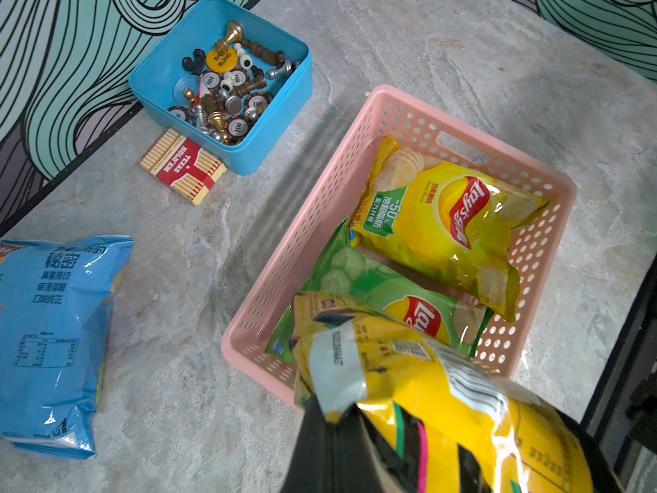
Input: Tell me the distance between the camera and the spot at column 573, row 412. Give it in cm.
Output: 32.4
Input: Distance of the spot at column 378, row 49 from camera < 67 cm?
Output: Yes.
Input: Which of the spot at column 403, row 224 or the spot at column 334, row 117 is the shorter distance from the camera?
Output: spot at column 403, row 224
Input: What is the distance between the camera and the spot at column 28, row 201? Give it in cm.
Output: 40.0
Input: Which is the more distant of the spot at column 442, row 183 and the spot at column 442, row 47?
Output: spot at column 442, row 47
